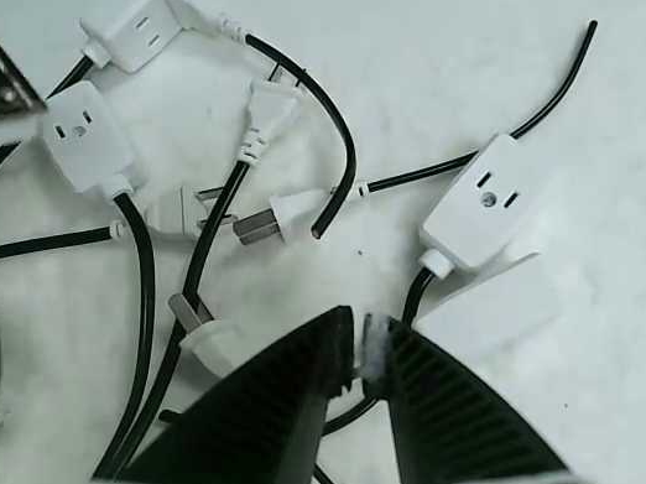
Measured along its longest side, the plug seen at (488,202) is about 5.9 cm.
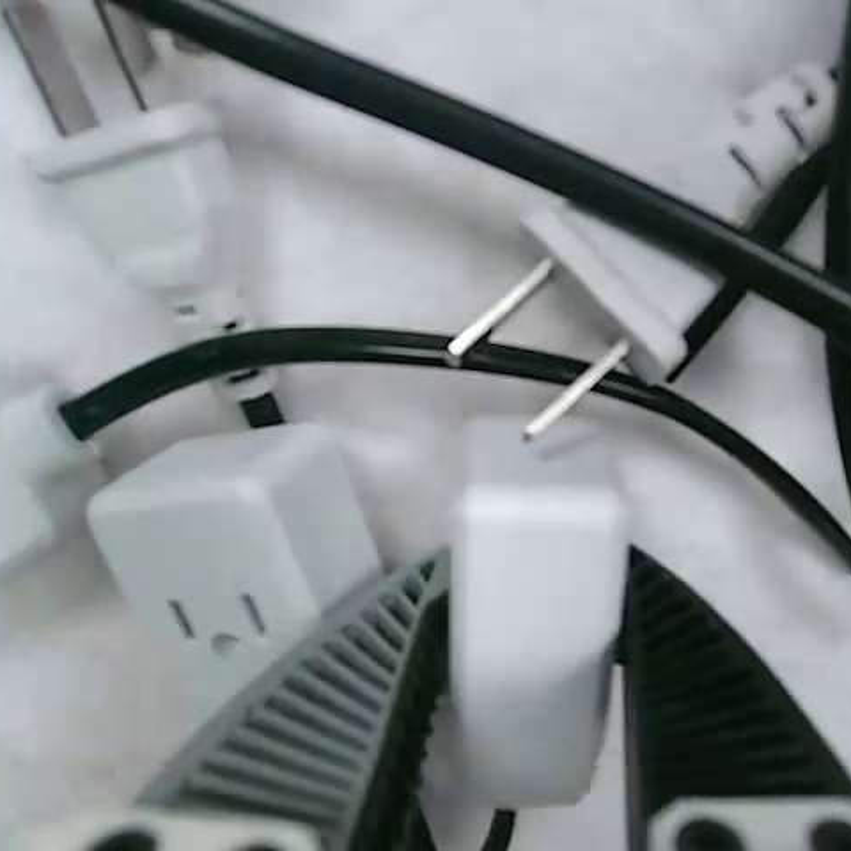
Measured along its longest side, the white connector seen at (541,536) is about 5.2 cm.
